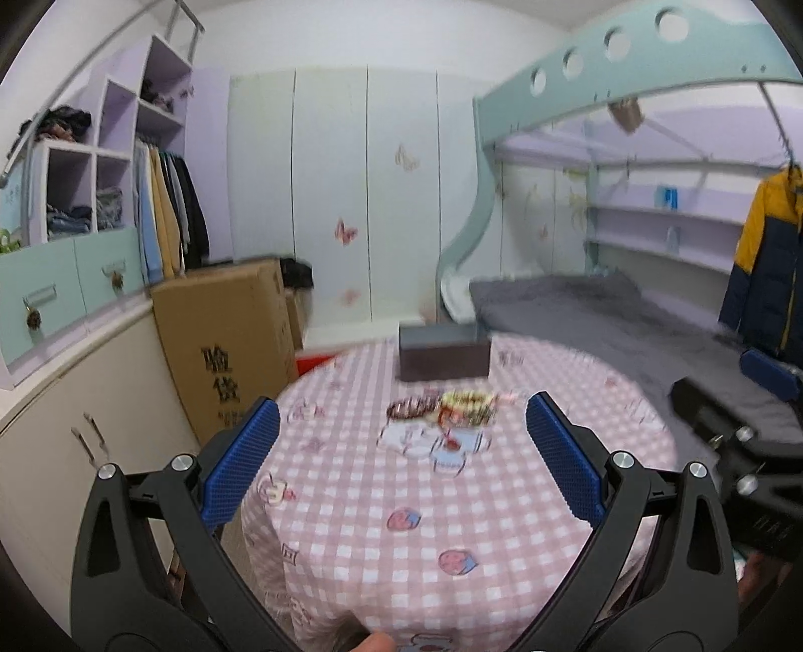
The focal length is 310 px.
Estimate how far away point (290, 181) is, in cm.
142.1
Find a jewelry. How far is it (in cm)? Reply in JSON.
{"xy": [452, 408], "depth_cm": 38.2}
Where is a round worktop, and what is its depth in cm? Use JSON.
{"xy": [501, 525], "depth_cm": 21.6}
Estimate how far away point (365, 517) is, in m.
0.23
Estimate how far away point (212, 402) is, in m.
0.93
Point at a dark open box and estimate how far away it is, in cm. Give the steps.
Location: (444, 357)
Endpoints: (398, 354), (490, 348)
Span in the image = √((490 − 398)² + (354 − 348)²) = 92 px
Physical span ≈ 14.0 cm
Depth = focal length × physical span ÷ span in the image = 310 × 14.0 ÷ 92 = 47.2 cm
